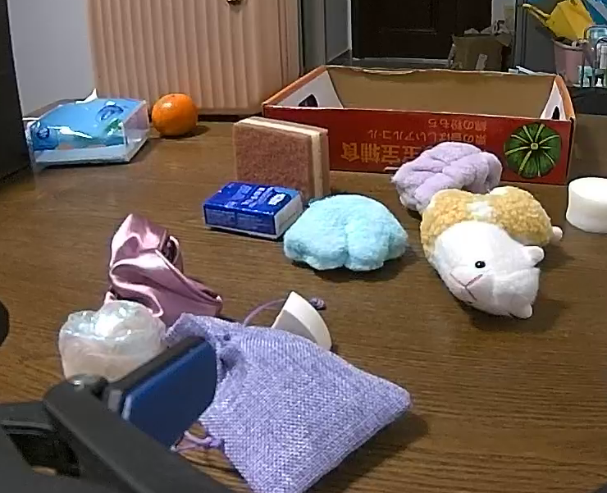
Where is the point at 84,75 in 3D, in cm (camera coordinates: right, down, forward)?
(-134.0, -97.9, 338.8)

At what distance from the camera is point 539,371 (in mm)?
340

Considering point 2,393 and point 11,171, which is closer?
point 2,393

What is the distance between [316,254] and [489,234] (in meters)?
0.13

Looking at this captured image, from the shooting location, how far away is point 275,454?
273 mm

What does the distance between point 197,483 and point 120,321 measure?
26.8 cm

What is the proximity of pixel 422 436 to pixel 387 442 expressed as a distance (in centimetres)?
1.9

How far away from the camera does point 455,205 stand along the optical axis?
1.384 feet

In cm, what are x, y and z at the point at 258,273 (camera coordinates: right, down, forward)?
(-3.5, 2.1, 47.1)

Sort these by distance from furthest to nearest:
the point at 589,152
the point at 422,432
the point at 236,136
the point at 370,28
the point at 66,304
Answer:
the point at 370,28 → the point at 589,152 → the point at 236,136 → the point at 66,304 → the point at 422,432

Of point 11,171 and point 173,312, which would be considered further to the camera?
point 11,171

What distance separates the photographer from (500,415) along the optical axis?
312 mm

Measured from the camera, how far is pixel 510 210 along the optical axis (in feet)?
1.40

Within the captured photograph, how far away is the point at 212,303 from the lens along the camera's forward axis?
392 mm

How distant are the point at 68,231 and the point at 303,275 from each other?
0.824ft

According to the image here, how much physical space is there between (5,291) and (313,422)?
319mm

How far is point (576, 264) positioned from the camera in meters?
0.44

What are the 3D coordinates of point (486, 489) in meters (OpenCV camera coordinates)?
(0.083, 0.118, 0.267)

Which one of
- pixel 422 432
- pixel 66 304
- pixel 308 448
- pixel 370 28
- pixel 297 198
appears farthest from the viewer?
pixel 370 28

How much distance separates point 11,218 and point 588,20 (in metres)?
2.60

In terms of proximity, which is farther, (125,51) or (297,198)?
(125,51)

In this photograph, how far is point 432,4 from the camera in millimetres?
4657

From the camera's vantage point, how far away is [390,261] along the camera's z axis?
474mm
